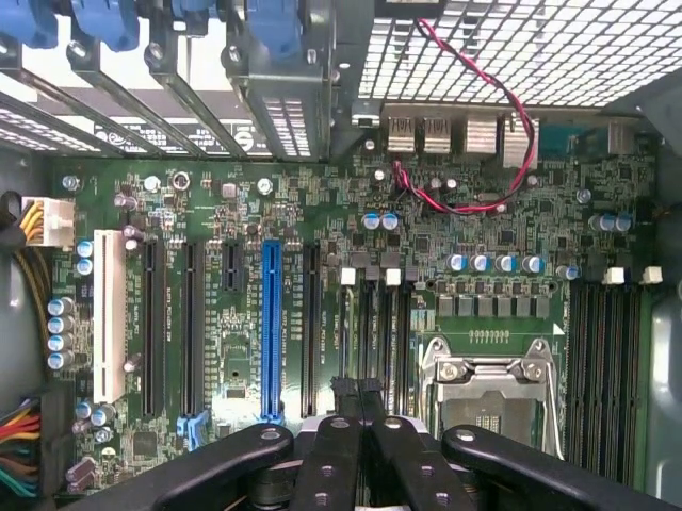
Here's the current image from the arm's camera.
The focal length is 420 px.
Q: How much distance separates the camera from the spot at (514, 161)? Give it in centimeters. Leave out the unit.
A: 19.5
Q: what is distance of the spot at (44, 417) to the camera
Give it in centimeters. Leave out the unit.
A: 19.7
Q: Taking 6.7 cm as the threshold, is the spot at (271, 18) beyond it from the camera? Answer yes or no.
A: yes
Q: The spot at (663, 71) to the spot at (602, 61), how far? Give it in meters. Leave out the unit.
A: 0.027
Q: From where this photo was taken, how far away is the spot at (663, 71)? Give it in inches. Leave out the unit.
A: 5.9
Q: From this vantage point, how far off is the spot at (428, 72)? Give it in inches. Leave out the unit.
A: 6.1
